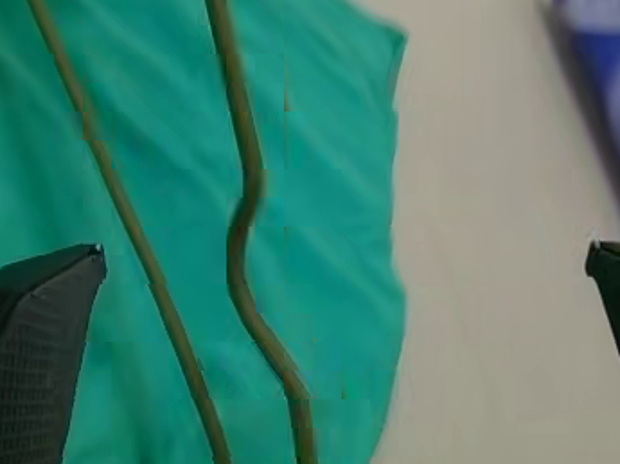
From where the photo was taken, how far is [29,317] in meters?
0.076

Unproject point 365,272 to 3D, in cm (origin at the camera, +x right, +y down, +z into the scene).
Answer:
(2.6, 1.9, 33.3)

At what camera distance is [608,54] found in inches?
20.87

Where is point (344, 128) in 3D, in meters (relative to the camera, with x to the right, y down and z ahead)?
(0.018, -0.054, 0.370)

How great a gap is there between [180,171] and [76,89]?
51 millimetres

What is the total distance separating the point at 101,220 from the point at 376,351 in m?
0.134

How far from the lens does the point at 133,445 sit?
22.1 cm

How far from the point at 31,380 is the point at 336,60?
33.1 centimetres

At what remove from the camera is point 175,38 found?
31.0 centimetres

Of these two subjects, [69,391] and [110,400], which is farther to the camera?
[110,400]

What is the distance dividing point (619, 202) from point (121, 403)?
0.452 metres

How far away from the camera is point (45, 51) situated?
264mm

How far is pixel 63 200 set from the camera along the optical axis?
24.4cm

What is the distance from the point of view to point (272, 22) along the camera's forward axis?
1.201 ft

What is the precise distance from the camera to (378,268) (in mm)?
341

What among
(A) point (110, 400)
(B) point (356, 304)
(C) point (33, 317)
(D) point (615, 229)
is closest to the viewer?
(C) point (33, 317)

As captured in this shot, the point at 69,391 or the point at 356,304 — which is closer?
the point at 69,391

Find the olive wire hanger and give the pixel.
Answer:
(216, 18)
